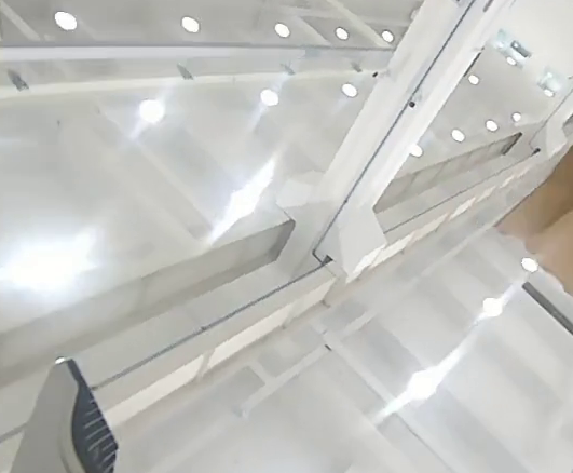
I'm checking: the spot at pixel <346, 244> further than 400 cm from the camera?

Yes

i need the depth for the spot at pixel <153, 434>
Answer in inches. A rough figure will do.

169 in

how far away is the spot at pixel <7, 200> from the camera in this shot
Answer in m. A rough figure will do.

4.46 m

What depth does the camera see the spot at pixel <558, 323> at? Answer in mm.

6334 mm

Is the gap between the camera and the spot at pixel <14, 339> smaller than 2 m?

No

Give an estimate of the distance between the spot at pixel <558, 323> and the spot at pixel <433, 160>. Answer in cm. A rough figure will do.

274 cm

